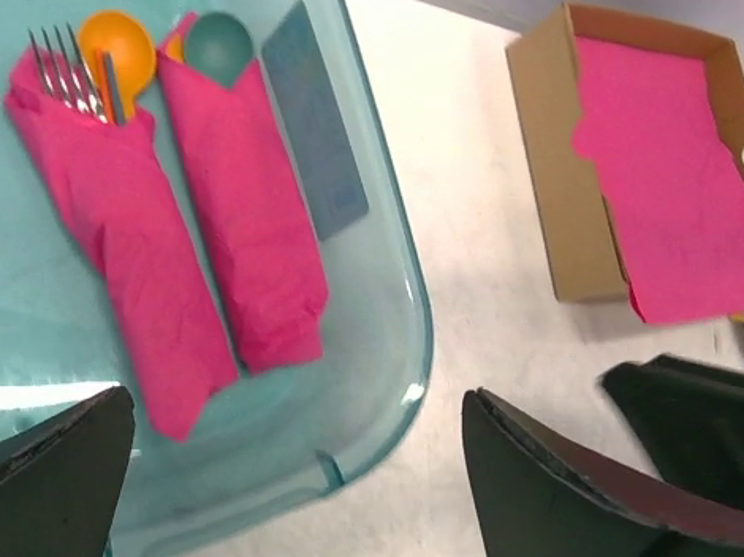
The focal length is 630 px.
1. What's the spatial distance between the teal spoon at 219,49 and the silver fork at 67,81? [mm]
87 mm.
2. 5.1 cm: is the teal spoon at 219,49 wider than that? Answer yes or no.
No.
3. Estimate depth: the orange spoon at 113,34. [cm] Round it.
33 cm.
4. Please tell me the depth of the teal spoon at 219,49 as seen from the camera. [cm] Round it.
35 cm.
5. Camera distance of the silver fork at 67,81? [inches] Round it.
13 in.
